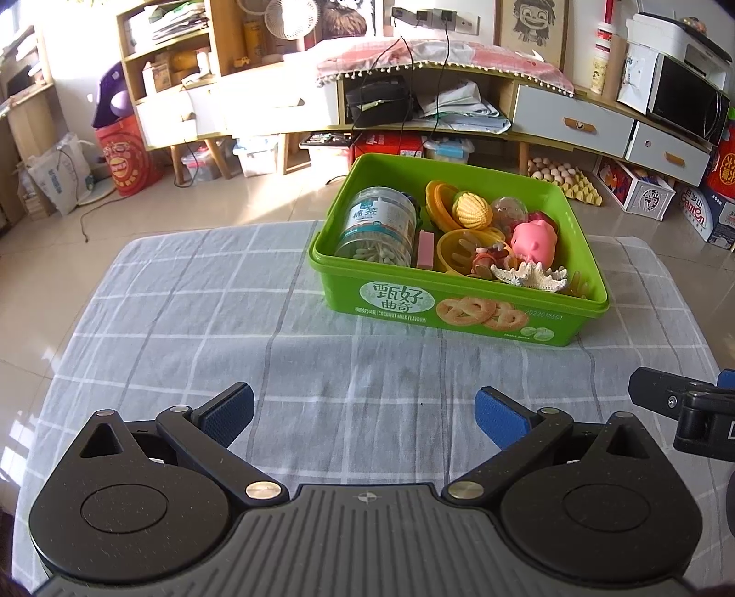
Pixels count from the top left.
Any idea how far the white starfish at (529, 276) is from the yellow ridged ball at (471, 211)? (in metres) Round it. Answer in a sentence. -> The 3D distance between the white starfish at (529, 276) and the yellow ridged ball at (471, 211) comes to 0.10 m.
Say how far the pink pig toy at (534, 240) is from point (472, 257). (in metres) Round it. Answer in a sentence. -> Point (472, 257) lies at a distance from the pink pig toy at (534, 240) of about 0.07 m.
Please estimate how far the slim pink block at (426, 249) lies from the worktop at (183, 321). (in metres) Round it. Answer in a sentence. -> Measured in 3D, the distance from the slim pink block at (426, 249) to the worktop at (183, 321) is 0.25 m.
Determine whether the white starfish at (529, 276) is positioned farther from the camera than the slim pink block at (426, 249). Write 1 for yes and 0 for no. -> 0
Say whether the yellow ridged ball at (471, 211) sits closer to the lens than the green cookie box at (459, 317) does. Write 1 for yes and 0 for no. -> 0
